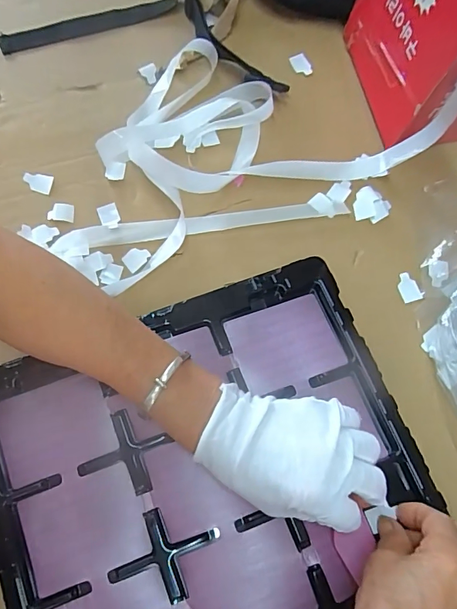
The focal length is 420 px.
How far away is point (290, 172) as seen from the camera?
1.355 ft

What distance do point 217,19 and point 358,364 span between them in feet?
1.268

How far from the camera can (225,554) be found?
30.2 cm

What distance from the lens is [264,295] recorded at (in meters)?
0.382

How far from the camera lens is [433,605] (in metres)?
0.229

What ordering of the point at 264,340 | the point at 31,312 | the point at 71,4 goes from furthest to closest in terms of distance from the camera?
the point at 71,4, the point at 264,340, the point at 31,312

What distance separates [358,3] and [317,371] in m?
0.357

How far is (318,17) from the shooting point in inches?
18.99

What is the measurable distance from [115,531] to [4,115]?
399mm

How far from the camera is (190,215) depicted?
1.330 ft

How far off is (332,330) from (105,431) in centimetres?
21.1

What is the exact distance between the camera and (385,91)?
426 millimetres

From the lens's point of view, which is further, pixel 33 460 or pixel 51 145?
pixel 51 145

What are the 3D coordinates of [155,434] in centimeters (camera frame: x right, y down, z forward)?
(-6.2, 10.8, 32.8)

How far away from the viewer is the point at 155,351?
0.289 m

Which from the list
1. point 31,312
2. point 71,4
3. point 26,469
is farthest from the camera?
point 71,4

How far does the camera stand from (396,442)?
34.0cm

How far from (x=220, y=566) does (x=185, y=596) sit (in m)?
0.034

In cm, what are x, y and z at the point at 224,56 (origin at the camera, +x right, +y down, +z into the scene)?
(-0.8, -24.4, 44.9)

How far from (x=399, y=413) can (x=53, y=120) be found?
421 mm

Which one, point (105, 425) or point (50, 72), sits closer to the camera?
point (105, 425)

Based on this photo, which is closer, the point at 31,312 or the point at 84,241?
the point at 31,312

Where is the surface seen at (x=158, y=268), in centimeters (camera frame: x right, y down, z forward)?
(-6.7, -2.9, 38.1)
